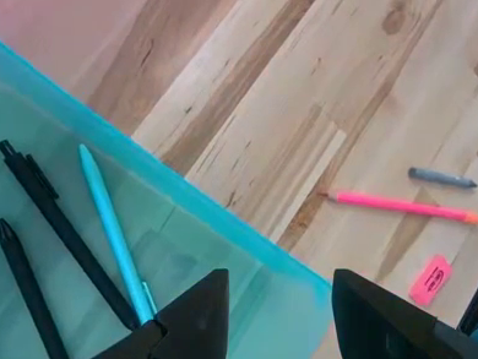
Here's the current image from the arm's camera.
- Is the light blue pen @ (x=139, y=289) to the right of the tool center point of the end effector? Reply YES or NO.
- NO.
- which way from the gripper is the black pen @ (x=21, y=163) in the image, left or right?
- Left.
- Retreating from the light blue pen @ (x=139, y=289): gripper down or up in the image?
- Up.
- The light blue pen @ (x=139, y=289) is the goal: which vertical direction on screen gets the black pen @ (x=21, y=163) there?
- Down.
